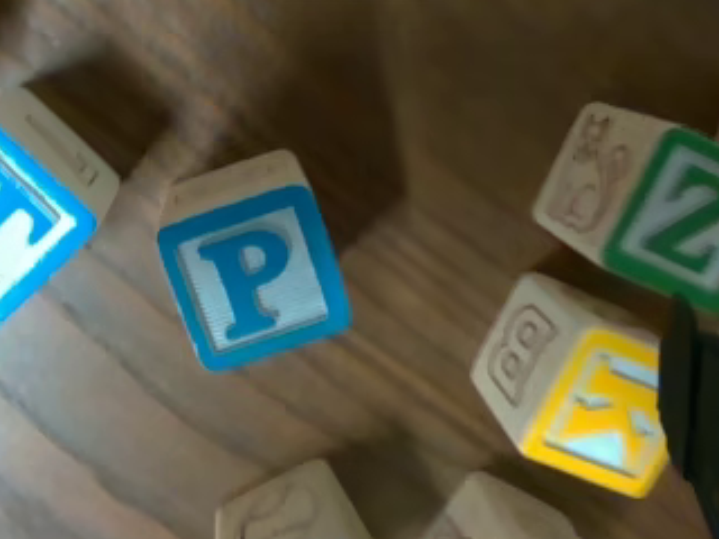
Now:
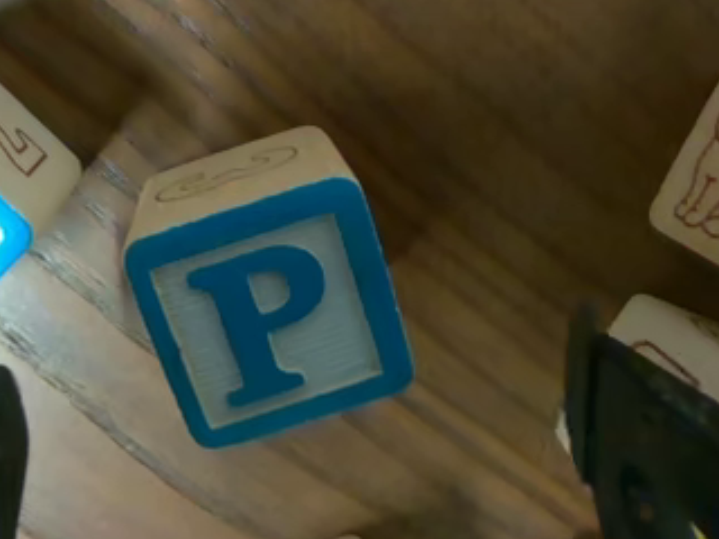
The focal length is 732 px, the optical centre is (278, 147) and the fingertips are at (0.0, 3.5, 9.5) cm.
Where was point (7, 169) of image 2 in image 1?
[76, 181]
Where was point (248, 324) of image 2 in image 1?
[238, 282]
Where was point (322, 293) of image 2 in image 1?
[287, 261]
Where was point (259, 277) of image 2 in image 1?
[245, 250]
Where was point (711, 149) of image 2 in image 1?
[569, 164]
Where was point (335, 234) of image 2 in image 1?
[295, 221]
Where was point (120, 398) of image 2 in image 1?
[144, 353]
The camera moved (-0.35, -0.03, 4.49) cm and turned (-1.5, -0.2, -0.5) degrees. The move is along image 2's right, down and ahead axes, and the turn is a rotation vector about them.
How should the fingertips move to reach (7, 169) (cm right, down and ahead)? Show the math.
In image 1: (76, 181)
Lens distortion: small
Without the rotation = (76, 181) rotated by (1.5, 0.2, 0.5) degrees = (79, 160)
Shift in x = 79 - 7 = 72 px
Pixels from centre = 79 - 278 = -199 px
Depth = (focal length * move right - pixels from centre * move ahead) / shift = (732 * (-0.35) - (-199) * 4.49) / 72 = (-256.2 - (-893.51)) / 72 = 637.31 / 72 = 8.9 cm
Right of the camera = (x - centre x) * depth / focal length = (7 - 278) * 8.9 / 732 = -3.3 cm
Down from the camera = (y - centre y) * depth / focal length = (169 - 147) * 8.9 / 732 = 0.3 cm
Offset = (right, down, depth) - fingertips = (-3.3, 0.3, 8.9) - (0.0, 3.5, 9.5) = (-3.3, -3.2, -0.6) cm
Between the fingers? no
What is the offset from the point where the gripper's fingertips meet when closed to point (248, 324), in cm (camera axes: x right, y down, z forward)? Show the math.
In image 1: (238, 282)
Lens distortion: small
Without the rotation = (238, 282) rotated by (1.5, 0.2, 0.5) degrees = (240, 262)
Shift in y = 262 - 324 = -62 px
Pixels from centre = 262 - 147 = 115 px
Depth = (focal length * move down - pixels from centre * move ahead) / shift = (732 * (-0.03) - 115 * 4.49) / (-62) = (-21.96 - 516.35) / (-62) = -538.31 / (-62) = 8.7 cm
Right of the camera = (x - centre x) * depth / focal length = (248 - 278) * 8.7 / 732 = -0.4 cm
Down from the camera = (y - centre y) * depth / focal length = (324 - 147) * 8.7 / 732 = 2.1 cm
Offset = (right, down, depth) - fingertips = (-0.4, 2.1, 8.7) - (0.0, 3.5, 9.5) = (-0.4, -1.4, -0.8) cm
Between the fingers? maybe
